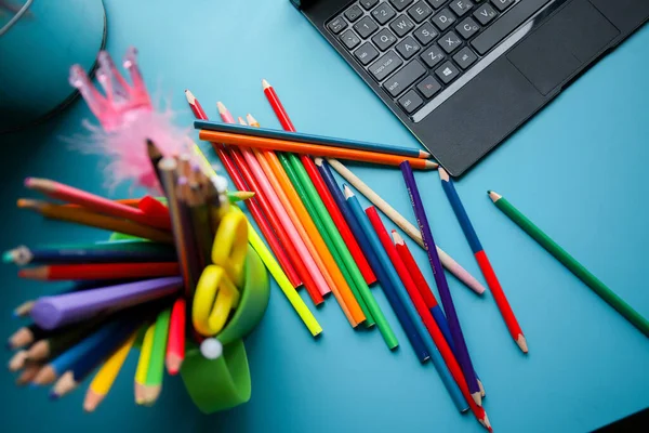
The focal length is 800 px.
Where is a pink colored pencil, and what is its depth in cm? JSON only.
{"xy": [280, 211], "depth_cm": 56.9}
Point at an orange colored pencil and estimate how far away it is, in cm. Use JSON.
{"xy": [313, 148], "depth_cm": 57.9}
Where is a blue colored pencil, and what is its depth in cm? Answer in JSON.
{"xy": [442, 285], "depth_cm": 55.4}
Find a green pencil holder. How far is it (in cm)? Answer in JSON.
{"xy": [234, 357], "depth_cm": 50.5}
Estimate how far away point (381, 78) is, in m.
0.61
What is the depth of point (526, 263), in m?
0.57
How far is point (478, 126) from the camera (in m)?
0.59
